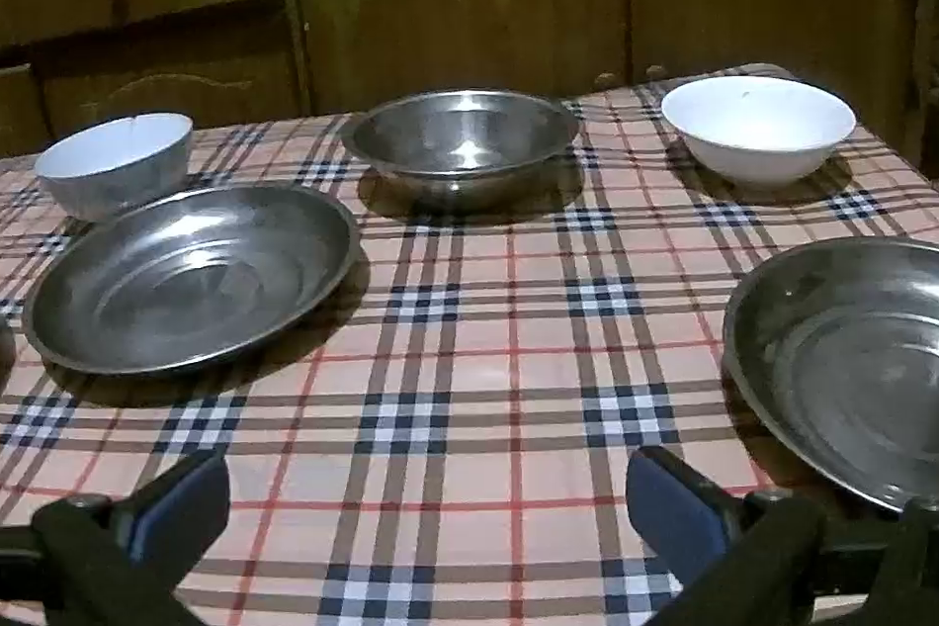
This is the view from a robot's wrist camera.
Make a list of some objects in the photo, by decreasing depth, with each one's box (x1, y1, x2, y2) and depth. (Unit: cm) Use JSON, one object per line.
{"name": "wooden cabinet", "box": [40, 11, 299, 136], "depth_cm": 84.8}
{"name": "stainless steel bowl", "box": [341, 89, 579, 211], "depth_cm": 56.7}
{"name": "white bowl", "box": [661, 76, 857, 186], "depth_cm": 54.3}
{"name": "white bowl", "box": [34, 113, 193, 222], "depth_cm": 46.9}
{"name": "round metal plate", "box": [23, 185, 359, 376], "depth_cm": 46.1}

